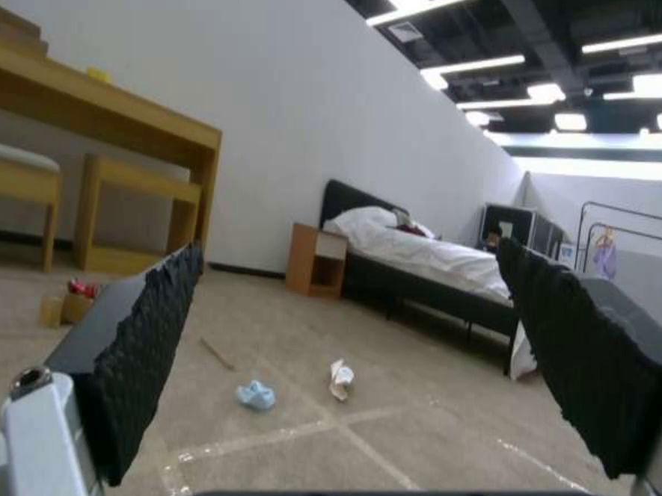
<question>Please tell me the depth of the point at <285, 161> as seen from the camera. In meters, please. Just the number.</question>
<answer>3.241</answer>
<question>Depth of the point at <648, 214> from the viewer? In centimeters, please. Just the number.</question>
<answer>521.0</answer>
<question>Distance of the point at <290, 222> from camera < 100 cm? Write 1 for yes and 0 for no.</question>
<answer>0</answer>
